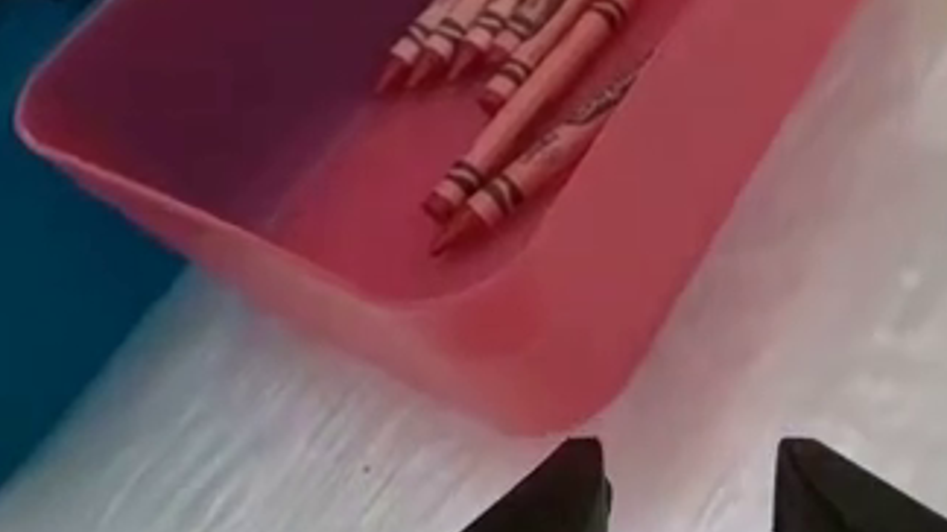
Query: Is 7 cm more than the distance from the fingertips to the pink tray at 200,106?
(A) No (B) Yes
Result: A
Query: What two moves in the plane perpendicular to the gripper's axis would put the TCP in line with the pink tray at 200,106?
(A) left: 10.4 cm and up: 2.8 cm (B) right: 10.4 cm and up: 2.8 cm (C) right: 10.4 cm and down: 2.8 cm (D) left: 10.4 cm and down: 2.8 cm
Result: A
